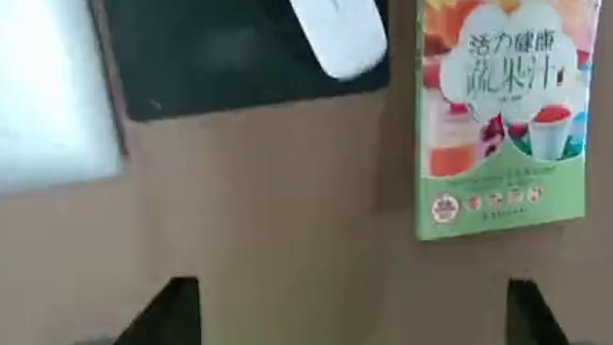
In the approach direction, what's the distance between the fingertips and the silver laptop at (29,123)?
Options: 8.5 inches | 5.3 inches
8.5 inches
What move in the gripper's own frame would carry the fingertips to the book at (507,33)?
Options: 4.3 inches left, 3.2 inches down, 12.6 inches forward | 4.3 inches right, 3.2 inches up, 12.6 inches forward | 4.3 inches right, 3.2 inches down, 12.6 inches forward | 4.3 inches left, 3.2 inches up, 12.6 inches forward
4.3 inches right, 3.2 inches up, 12.6 inches forward
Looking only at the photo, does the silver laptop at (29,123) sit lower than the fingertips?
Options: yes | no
no
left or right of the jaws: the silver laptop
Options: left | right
left
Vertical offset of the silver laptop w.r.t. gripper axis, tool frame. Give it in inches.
0.6 inches up
